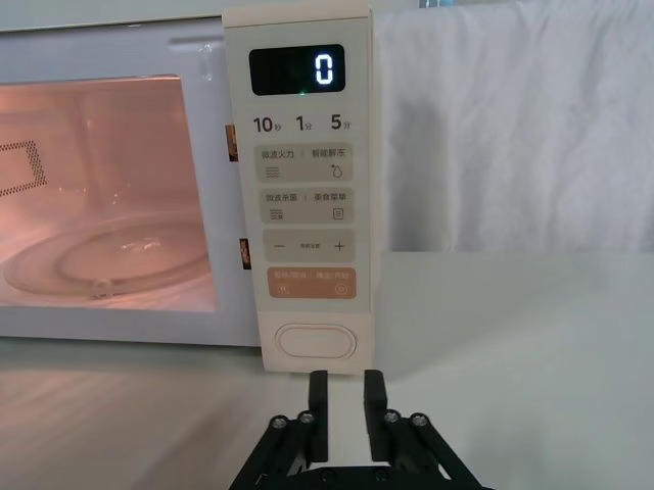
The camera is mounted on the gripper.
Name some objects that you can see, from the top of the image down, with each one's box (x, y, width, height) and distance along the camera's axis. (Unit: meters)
white curtain: [375, 0, 279, 252], 0.547 m
white microwave oven: [0, 2, 376, 370], 0.252 m

